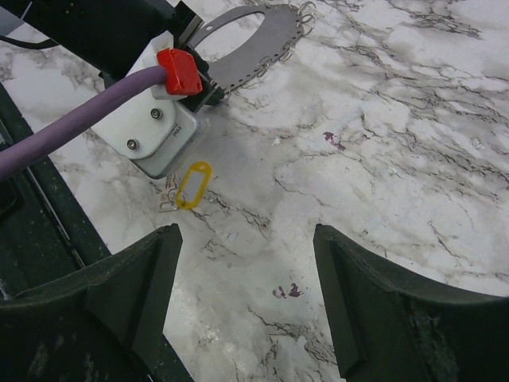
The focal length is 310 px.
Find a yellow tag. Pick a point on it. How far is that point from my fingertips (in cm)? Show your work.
Where the fingertips would meet: pixel (244, 234), depth ~ 14.9 cm
Yellow tag: pixel (192, 190), depth ~ 27.8 cm
Ahead = object depth - fingertip depth = 27.8 - 14.9 = 12.9 cm
Right of the fingertips ~ -5.2 cm
Down from the fingertips ~ -2.2 cm
Straight-line distance = sqrt(ahead**2 + right**2 + down**2) = sqrt(12.9**2 + (-5.2)**2 + (-2.2)**2) = 14.1 cm
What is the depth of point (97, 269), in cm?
9.2
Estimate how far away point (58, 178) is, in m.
0.34
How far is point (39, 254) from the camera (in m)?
0.29
